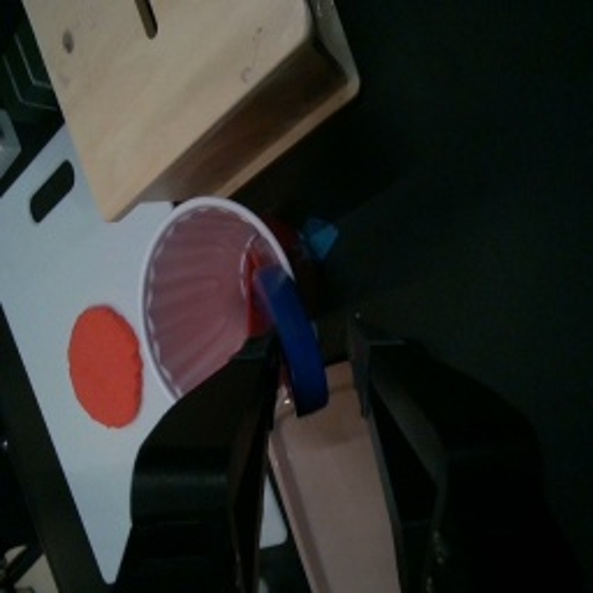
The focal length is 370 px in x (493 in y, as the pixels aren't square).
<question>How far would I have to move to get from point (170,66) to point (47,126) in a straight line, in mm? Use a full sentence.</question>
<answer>In the real scene, point (170,66) and point (47,126) are separated by 266 mm, point to point.</answer>
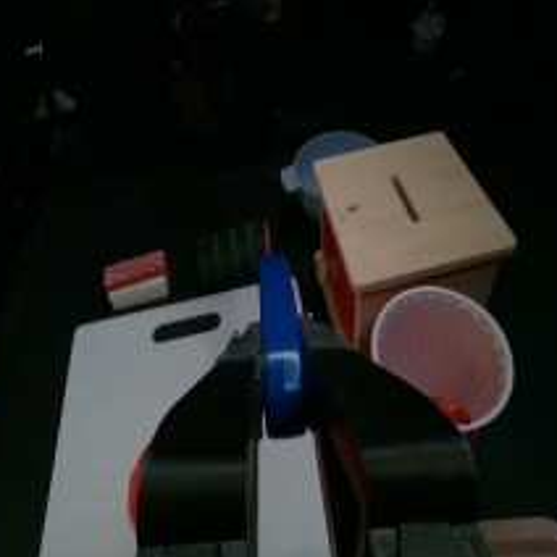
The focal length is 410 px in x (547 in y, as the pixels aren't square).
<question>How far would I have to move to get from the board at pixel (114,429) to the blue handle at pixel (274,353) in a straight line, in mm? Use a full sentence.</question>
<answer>In the real scene, the board at pixel (114,429) and the blue handle at pixel (274,353) are separated by 354 mm, point to point.</answer>
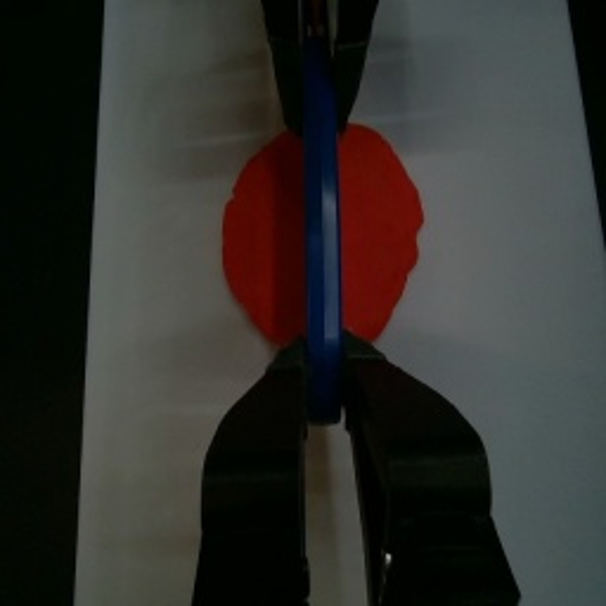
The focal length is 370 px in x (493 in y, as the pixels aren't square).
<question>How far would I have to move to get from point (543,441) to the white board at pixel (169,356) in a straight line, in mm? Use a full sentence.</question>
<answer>In the real scene, point (543,441) and the white board at pixel (169,356) are separated by 192 mm, point to point.</answer>
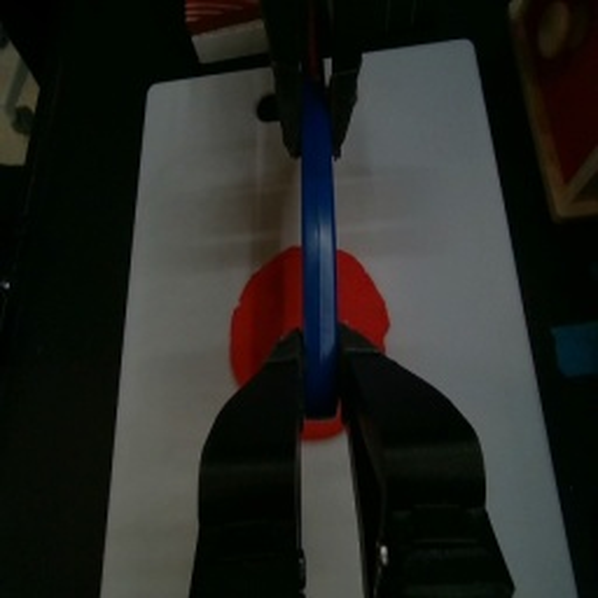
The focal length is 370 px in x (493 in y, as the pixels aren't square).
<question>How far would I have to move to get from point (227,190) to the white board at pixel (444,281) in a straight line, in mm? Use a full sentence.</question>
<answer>In the real scene, point (227,190) and the white board at pixel (444,281) are separated by 168 mm, point to point.</answer>
